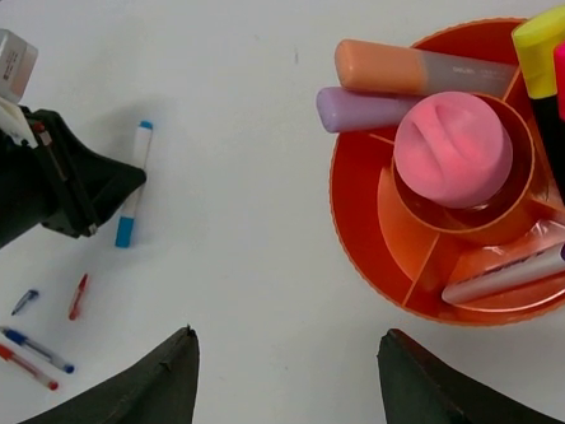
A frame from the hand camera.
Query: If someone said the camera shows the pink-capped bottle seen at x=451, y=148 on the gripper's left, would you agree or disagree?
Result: disagree
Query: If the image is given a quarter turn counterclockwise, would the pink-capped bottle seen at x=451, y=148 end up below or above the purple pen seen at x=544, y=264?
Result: below
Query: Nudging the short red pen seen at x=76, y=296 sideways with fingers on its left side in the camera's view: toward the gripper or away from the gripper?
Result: toward the gripper
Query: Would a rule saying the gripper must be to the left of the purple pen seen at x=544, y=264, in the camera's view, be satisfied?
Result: yes
